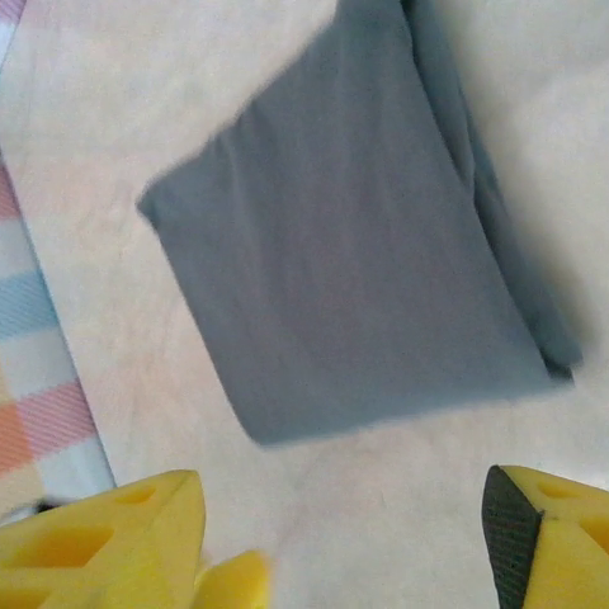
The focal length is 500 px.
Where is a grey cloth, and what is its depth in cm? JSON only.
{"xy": [359, 284], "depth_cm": 24.9}
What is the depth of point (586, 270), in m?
0.214
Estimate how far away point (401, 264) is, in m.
0.230
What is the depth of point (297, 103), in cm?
25.4
